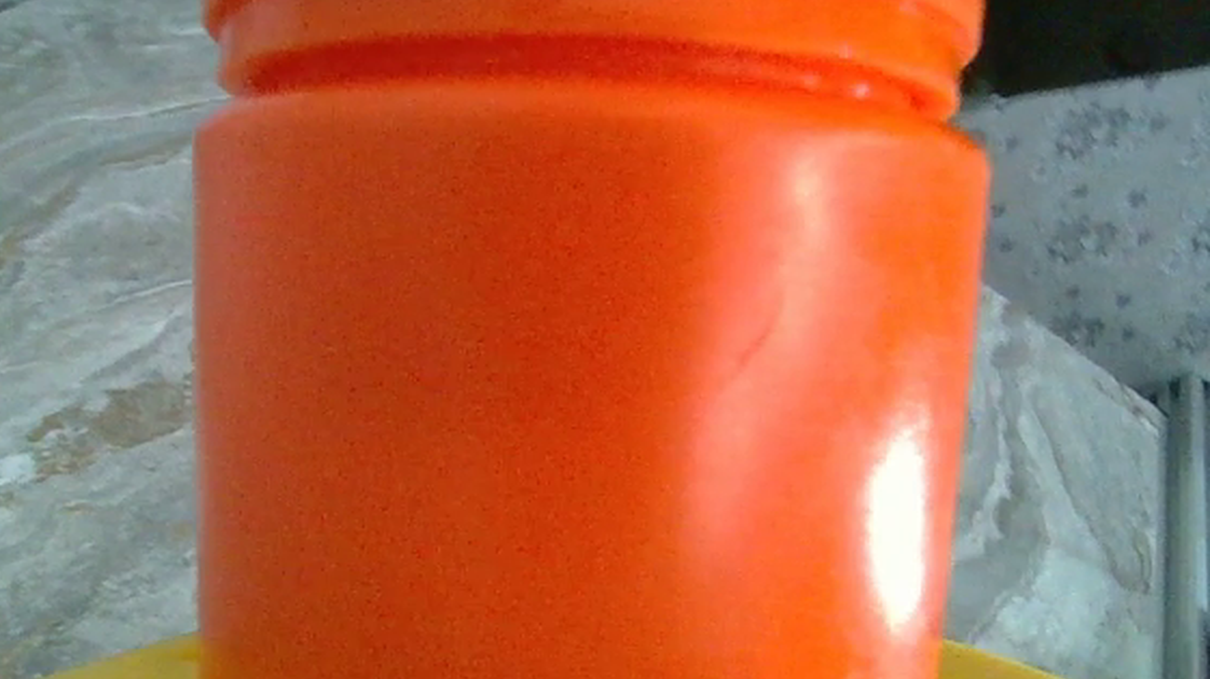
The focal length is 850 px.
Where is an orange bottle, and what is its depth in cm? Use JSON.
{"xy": [594, 197], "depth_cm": 4.4}
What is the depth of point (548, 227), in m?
0.045
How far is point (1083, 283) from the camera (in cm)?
64.4
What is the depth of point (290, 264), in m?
0.049
